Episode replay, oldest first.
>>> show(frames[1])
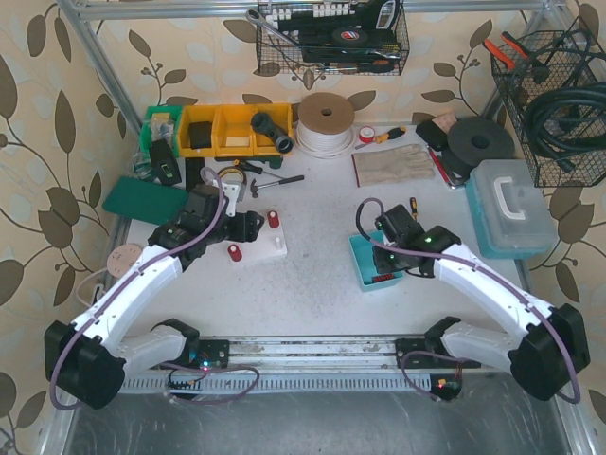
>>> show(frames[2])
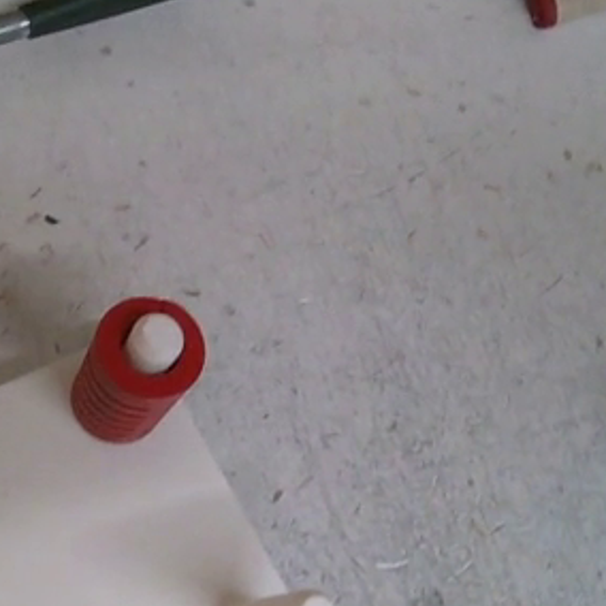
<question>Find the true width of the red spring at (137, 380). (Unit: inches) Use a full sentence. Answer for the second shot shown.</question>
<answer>The true width of the red spring at (137, 380) is 1.1 inches.</answer>
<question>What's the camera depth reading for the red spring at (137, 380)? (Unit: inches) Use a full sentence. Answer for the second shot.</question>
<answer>The camera depth at the red spring at (137, 380) is 8.5 inches.</answer>
